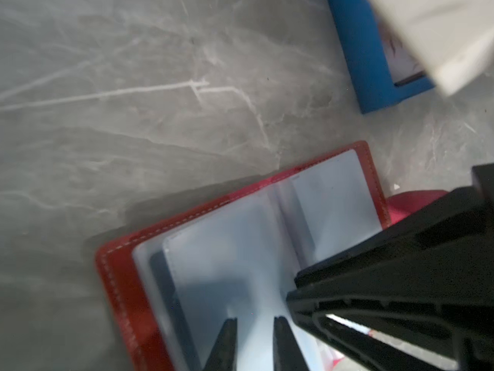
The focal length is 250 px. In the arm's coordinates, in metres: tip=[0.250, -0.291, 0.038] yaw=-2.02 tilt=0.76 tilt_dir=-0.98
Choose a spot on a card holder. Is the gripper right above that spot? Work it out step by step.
Card holder: at (128, 291)
Spot straight below the gripper: (233, 315)
Offset right in the image ~ -0.043 m
Offset up in the image ~ 0.013 m
Image right, in the arm's axes = (cos(yaw), sin(yaw)) = (cos(-2.02), sin(-2.02)) = (-0.434, -0.901)
Image up, in the arm's axes = (-sin(yaw), cos(yaw)) = (0.901, -0.434)
Move = offset right * image right + offset up * image up = -0.043 * (-0.434, -0.901) + 0.013 * (0.901, -0.434) = (0.030, 0.033) m
Target = tip + move = (0.250, -0.291) + (0.030, 0.033) = (0.280, -0.258) m
Length of the move = sqrt(0.030**2 + 0.033**2) = 0.045 m
Lined up (within 0.02 m)? 0.045 >= 0.02, so no
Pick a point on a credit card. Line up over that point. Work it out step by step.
Credit card: at (234, 260)
Spot straight below the gripper: (233, 315)
Offset right in the image ~ 0.000 m
Offset up in the image ~ 0.022 m
Image right, in the arm's axes = (cos(yaw), sin(yaw)) = (cos(-2.02), sin(-2.02)) = (-0.434, -0.901)
Image up, in the arm's axes = (-sin(yaw), cos(yaw)) = (0.901, -0.434)
Move = offset right * image right + offset up * image up = 0.000 * (-0.434, -0.901) + 0.022 * (0.901, -0.434) = (0.020, -0.010) m
Target = tip + move = (0.250, -0.291) + (0.020, -0.010) = (0.270, -0.301) m
Length of the move = sqrt(0.020**2 + (-0.010)**2) = 0.022 m
Lined up before the move (within 0.02 m)? 0.022 >= 0.02, so no
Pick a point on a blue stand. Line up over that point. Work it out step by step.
Blue stand: at (353, 34)
Spot straight below the gripper: (233, 315)
Offset right in the image ~ 0.078 m
Offset up in the image ~ 0.154 m
Image right, in the arm's axes = (cos(yaw), sin(yaw)) = (cos(-2.02), sin(-2.02)) = (-0.434, -0.901)
Image up, in the arm's axes = (-sin(yaw), cos(yaw)) = (0.901, -0.434)
Move = offset right * image right + offset up * image up = 0.078 * (-0.434, -0.901) + 0.154 * (0.901, -0.434) = (0.105, -0.137) m
Target = tip + move = (0.250, -0.291) + (0.105, -0.137) = (0.355, -0.428) m
Length of the move = sqrt(0.105**2 + (-0.137)**2) = 0.173 m
Lined up before the move (within 0.02 m)? 0.173 >= 0.02, so no
